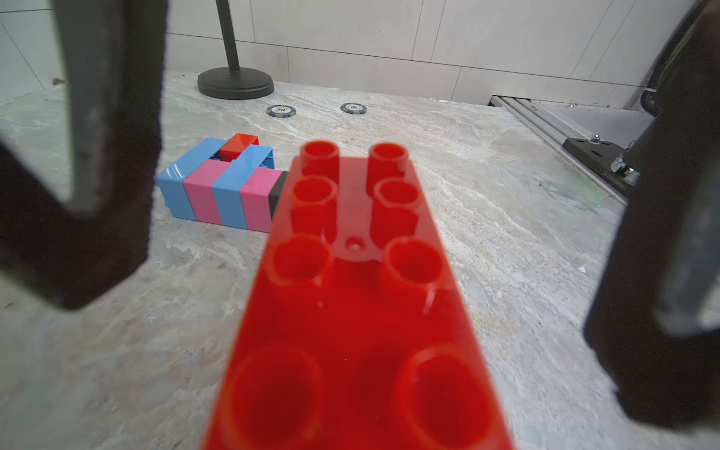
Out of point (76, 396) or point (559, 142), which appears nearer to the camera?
point (76, 396)

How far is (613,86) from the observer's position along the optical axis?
50.7 cm

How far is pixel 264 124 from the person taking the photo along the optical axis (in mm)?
291

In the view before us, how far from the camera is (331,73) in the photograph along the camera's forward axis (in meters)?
0.51

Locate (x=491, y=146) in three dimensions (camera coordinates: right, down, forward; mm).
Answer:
(173, -101, 306)

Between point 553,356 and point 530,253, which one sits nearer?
point 553,356

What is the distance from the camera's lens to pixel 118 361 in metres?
0.10

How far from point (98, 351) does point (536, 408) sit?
189mm

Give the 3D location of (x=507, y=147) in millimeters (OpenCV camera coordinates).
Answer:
(197, -103, 312)

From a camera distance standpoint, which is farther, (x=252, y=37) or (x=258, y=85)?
(x=252, y=37)

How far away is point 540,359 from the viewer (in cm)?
12.4

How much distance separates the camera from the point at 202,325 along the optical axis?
0.12m

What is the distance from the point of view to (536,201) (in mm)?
231

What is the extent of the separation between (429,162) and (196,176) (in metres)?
0.21

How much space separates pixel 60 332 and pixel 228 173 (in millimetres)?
107

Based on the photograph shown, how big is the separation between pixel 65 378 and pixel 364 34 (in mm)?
555

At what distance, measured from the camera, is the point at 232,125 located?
281 millimetres

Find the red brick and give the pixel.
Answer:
[350, 291]
